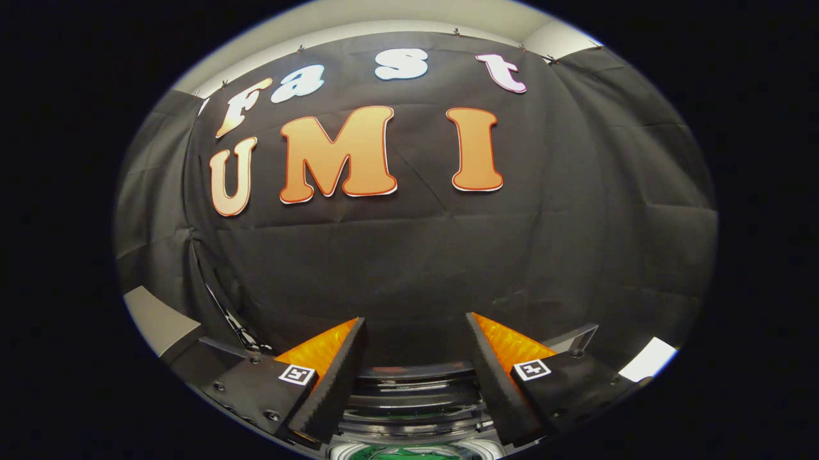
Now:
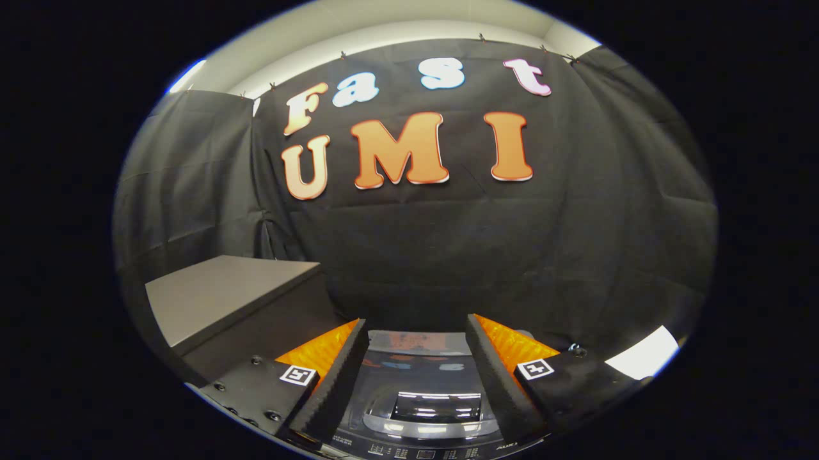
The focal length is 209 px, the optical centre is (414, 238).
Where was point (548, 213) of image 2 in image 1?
[520, 229]
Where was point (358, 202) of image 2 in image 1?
[285, 220]
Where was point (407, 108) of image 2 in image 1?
[352, 101]
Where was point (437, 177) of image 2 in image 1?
[382, 188]
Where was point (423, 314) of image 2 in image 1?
[374, 352]
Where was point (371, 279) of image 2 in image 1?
[307, 314]
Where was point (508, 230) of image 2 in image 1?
[472, 253]
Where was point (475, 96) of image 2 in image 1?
[437, 88]
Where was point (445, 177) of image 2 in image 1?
[392, 188]
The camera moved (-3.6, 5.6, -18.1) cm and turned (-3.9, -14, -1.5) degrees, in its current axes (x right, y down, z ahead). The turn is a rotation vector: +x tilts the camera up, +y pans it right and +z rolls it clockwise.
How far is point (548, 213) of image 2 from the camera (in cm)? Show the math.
In image 1: (520, 229)
Lens distortion: too large to triangulate
Depth ≈ 70.9 cm
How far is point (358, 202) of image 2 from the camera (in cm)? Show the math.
In image 1: (285, 220)
Lens distortion: too large to triangulate
Depth ≈ 88.6 cm
